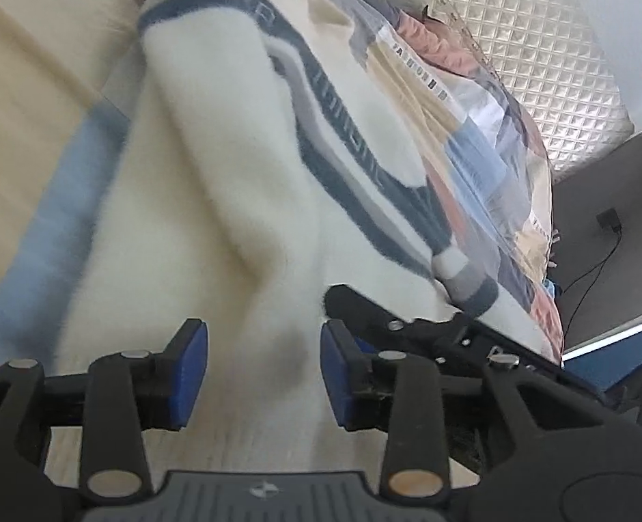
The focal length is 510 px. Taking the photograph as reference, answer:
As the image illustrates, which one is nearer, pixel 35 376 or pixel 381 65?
pixel 35 376

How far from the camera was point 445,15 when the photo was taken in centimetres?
123.2

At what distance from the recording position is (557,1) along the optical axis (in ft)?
3.982

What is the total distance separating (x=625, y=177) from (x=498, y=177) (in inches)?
42.47

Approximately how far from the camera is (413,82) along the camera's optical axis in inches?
34.15

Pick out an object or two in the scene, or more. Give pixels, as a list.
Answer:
- cream sweater [241,167]

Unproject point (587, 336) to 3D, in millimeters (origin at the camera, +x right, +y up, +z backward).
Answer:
(1003, -297, -1736)

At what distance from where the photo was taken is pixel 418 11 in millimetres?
1192

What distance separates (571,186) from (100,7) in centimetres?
180.4

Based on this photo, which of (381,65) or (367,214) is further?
(381,65)

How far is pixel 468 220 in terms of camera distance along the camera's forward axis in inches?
33.84

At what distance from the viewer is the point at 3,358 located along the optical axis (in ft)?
0.543

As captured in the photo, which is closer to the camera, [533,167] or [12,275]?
[12,275]

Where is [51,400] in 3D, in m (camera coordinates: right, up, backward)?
(-0.050, -0.028, -0.086)

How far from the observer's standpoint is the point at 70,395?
8.8 cm

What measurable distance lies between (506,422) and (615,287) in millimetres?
2000

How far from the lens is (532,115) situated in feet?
4.811

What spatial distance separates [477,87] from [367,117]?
565 mm
